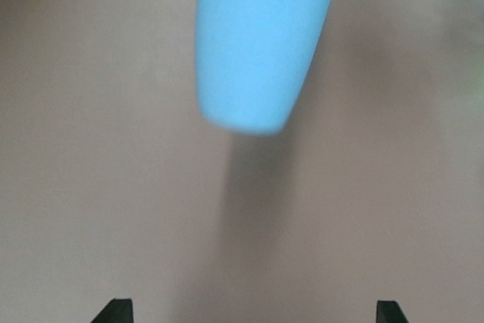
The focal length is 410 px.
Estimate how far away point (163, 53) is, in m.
0.572
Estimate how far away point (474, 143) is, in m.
0.651
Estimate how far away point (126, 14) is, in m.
0.592
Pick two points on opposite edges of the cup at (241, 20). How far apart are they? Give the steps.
Actual size ≈ 6.9 cm
Endpoints: (196, 9), (317, 39)
Size in pixels = √((317 - 196)² + (39 - 9)²) = 125 px
